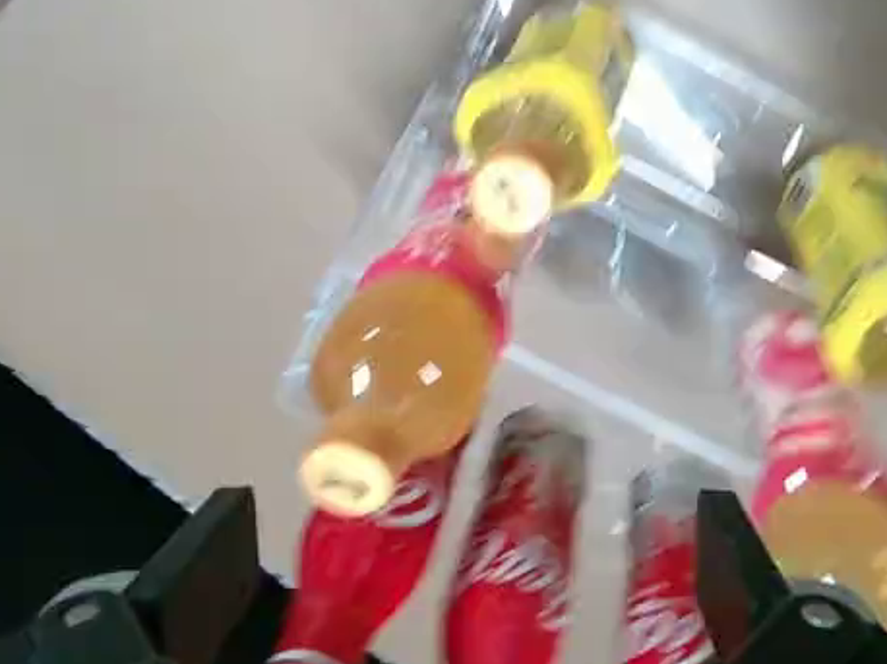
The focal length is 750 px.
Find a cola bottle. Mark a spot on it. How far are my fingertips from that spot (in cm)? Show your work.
Where the fingertips would meet: pixel (482, 502), depth ≈ 15.6 cm
Cola bottle: pixel (508, 610), depth ≈ 29.0 cm
Forward = object depth - fingertip depth = 29.0 - 15.6 = 13.4 cm
Right of the fingertips ≈ 0.3 cm
Down from the fingertips ≈ 8.6 cm
Total distance = sqrt(forward^2 + right^2 + down^2) = sqrt(13.4^2 + 0.3^2 + 8.6^2) = 15.9 cm
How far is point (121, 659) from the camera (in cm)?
8.4
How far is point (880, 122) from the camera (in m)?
0.441
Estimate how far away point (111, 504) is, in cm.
69.3
